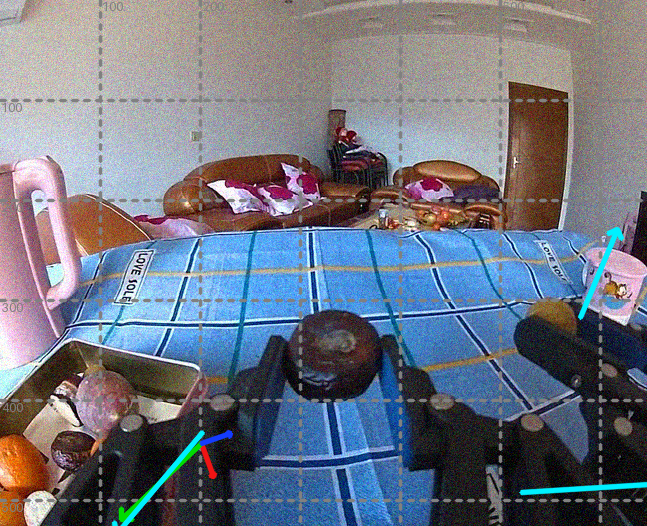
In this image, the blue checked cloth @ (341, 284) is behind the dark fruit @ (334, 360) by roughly 250 mm.
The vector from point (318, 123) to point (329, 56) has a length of 1226 mm.
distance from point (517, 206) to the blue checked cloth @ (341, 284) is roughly 4190 mm
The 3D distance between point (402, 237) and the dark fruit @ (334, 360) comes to 349 mm.
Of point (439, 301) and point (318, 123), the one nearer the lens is point (439, 301).
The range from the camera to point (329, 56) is 3967 mm.
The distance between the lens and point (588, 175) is 2632 mm.
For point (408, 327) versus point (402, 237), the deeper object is point (402, 237).
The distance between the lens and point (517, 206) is 3528 mm.
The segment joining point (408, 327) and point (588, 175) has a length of 4125 mm.
